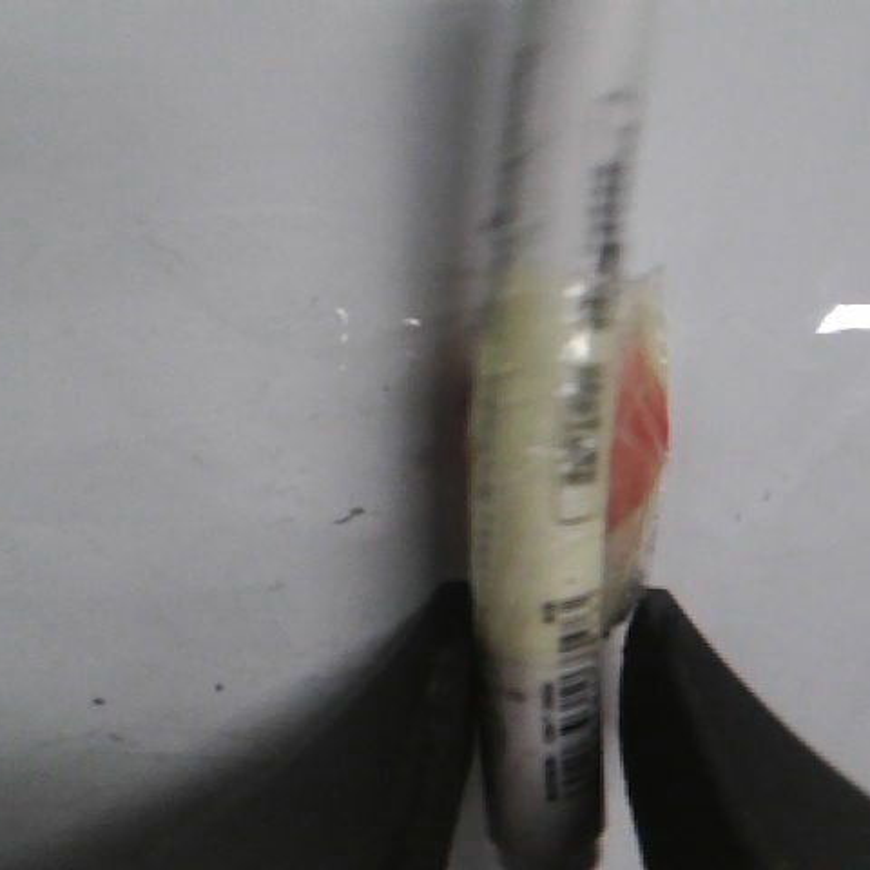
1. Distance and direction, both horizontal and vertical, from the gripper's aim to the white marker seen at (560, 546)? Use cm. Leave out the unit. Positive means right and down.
(+0.1, -2.6)
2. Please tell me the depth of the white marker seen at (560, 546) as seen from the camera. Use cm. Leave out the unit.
9.1
